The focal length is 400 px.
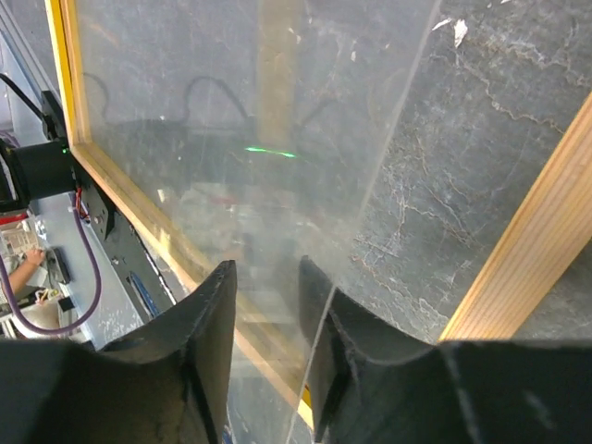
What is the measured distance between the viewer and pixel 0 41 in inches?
23.42

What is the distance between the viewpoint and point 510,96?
127 millimetres

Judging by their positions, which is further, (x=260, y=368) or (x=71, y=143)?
(x=71, y=143)

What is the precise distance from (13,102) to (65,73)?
0.38m

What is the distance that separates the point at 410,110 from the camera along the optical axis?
152 millimetres

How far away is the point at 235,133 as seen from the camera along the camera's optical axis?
0.23 m

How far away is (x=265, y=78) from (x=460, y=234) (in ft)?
0.39

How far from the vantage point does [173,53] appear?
0.25 meters

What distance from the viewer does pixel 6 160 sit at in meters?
0.41

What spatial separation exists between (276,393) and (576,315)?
0.21m

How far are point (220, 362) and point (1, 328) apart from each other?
4.03 m

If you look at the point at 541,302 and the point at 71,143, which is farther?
the point at 71,143

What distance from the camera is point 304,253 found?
8.69 inches

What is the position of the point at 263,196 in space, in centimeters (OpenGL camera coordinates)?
(-2.0, 1.5, -23.3)

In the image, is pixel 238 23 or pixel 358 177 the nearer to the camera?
pixel 358 177

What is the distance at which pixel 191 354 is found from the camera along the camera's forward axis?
6.6 centimetres

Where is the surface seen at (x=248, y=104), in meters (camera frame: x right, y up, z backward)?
(-0.026, 0.064, -0.217)

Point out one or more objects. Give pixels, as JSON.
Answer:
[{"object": "clear sheet", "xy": [252, 140]}]
